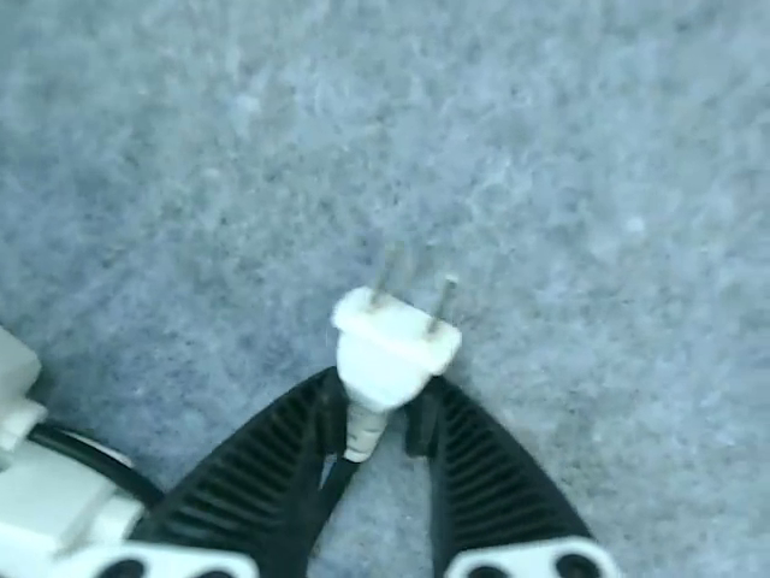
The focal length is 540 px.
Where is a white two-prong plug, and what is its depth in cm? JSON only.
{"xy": [394, 346], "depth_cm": 10.0}
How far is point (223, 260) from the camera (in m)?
0.110
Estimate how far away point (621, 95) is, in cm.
9.1
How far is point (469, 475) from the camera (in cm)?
9.3
